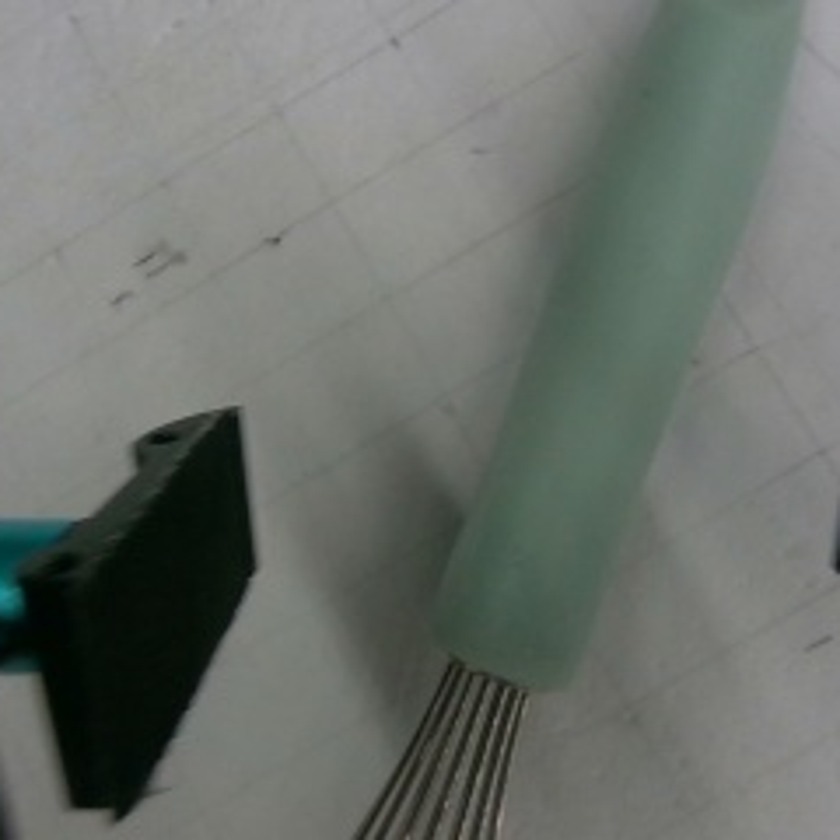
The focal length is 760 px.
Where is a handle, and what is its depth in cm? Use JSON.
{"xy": [635, 351], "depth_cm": 10.4}
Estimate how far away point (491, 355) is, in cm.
12.3
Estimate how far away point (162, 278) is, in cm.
13.0
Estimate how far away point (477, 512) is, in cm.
10.6
